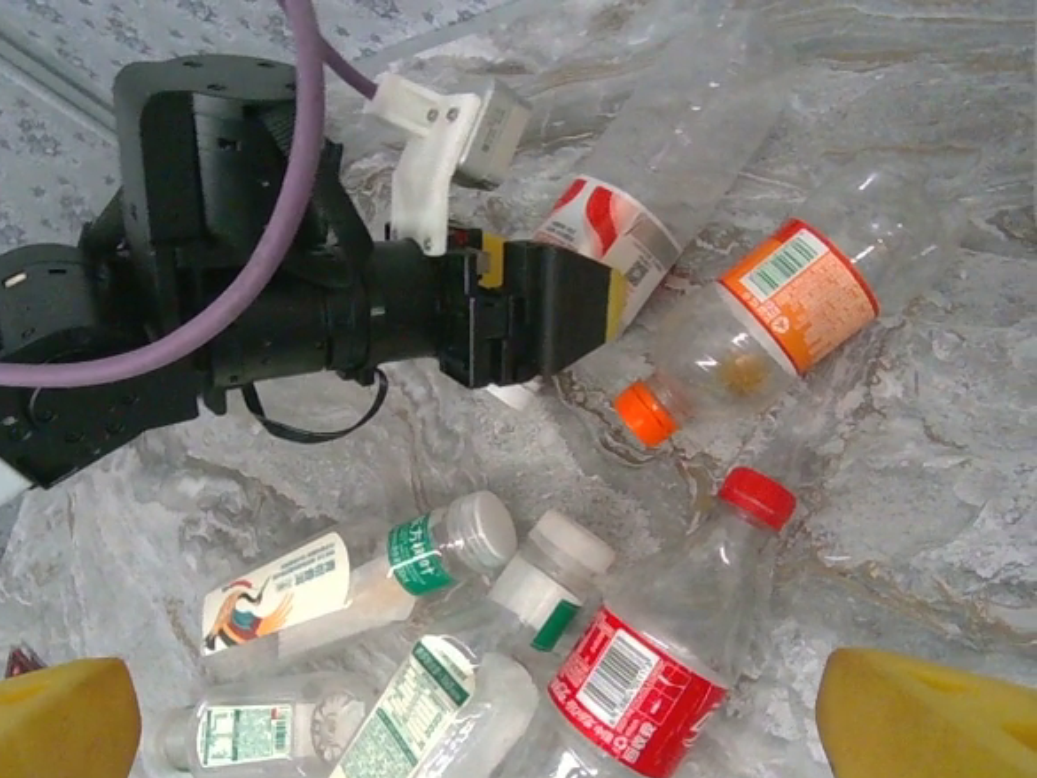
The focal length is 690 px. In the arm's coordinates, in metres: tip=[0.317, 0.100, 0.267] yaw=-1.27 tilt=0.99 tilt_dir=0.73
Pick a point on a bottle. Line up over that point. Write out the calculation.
Bottle: at (460, 700)
Spot straight below the gripper: (805, 716)
Gap right in the image ≈ -0.135 m
Gap up in the image ≈ 0.010 m
Image right, in the arm's axes = (cos(yaw), sin(yaw)) = (cos(-1.27), sin(-1.27)) = (0.296, -0.955)
Image up, in the arm's axes = (-sin(yaw), cos(yaw)) = (0.955, 0.296)
Move = gap right * image right + gap up * image up = -0.135 * (0.296, -0.955) + 0.010 * (0.955, 0.296) = (-0.030, 0.132) m
New position = tip + move = (0.317, 0.100) + (-0.030, 0.132) = (0.287, 0.232) m
Distance to move = sqrt((-0.030)^2 + 0.132^2) = 0.135 m
Lined up to begin with (within 0.02 m)? 0.135 >= 0.02, so no
